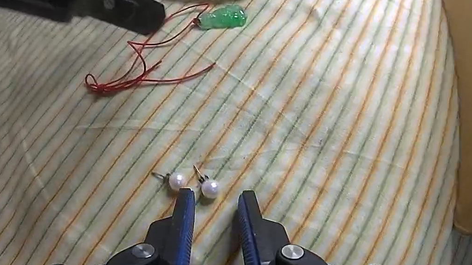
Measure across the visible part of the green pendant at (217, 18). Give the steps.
Actual size ≈ 2.9 cm
Edges: (198, 21), (245, 14)
Size in the image = √((245 − 198)² + (21 − 14)²) = 48 px
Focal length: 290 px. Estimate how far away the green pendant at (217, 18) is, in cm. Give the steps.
Distance from the camera = focal length × actual size / size in the image = 290 × 2.9 / 48 = 17.5 cm
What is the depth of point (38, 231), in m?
0.13
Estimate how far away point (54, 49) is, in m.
0.18
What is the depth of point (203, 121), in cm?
14.4
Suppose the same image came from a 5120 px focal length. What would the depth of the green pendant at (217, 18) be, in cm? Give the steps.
Distance from the camera = focal length × actual size / size in the image = 5120 × 2.9 / 48 = 309.3 cm
